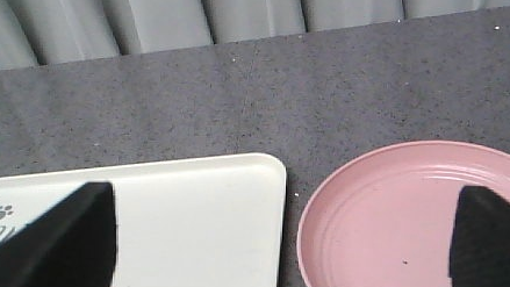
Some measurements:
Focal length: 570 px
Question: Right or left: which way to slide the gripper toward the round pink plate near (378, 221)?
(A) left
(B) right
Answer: B

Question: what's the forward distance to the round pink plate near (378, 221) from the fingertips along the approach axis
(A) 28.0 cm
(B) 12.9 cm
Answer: A

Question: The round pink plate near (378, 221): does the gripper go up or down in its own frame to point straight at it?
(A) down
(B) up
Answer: A

